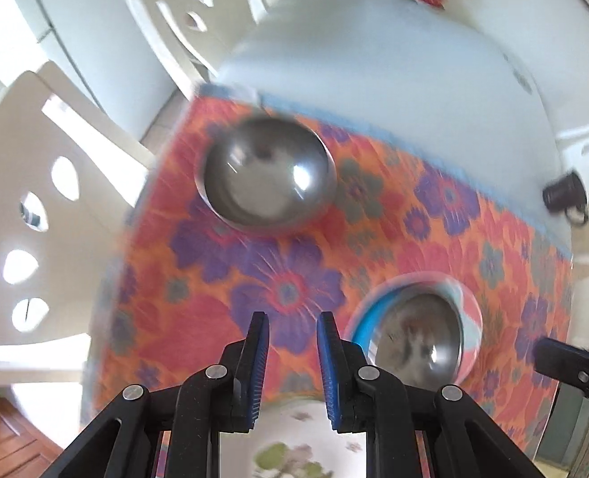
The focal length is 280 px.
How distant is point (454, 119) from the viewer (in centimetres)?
37.9

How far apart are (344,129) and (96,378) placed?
1.373 feet

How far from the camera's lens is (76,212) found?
9.51 inches

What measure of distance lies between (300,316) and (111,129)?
32.1 cm

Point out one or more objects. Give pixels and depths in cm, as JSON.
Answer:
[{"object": "floral cloth", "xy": [383, 229], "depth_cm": 29.2}, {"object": "bare white table", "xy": [383, 63], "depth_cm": 39.6}, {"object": "white plate", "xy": [294, 461], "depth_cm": 20.8}]

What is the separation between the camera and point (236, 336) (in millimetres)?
249

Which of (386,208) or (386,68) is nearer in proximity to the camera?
(386,208)

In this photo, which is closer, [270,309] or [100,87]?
[270,309]

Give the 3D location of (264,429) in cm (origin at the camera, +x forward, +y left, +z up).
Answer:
(21.5, 2.8, -18.1)

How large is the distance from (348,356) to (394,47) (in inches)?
22.46

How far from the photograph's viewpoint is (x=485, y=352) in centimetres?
26.4

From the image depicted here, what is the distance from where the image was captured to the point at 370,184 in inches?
11.91

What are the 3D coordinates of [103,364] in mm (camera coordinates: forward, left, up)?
(221, 206, -133)

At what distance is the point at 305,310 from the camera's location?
0.263 m

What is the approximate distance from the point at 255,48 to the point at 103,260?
1.277ft

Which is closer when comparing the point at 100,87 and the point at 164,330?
the point at 164,330

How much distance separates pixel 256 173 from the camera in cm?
26.2

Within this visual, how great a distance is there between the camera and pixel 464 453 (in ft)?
0.133
